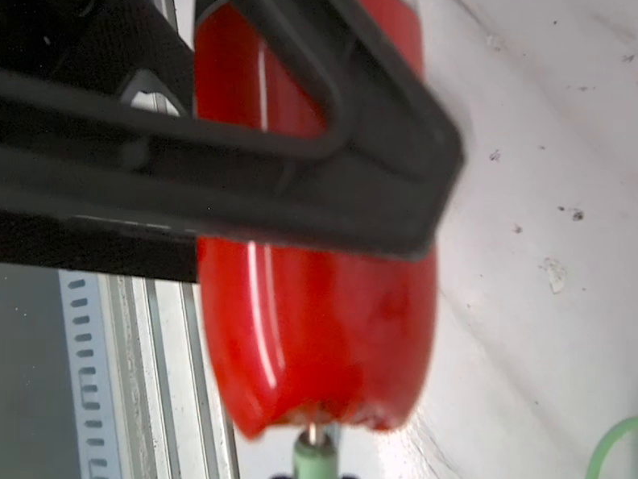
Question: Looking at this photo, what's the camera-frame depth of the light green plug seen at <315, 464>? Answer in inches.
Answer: 3.1 in

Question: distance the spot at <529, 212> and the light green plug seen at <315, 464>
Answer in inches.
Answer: 6.9 in

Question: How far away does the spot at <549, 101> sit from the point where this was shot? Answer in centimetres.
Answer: 21.8 cm

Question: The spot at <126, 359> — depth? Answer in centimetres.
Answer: 34.7 cm

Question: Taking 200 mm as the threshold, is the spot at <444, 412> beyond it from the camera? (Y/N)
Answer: Y

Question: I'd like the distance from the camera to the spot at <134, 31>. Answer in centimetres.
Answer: 11.4 cm

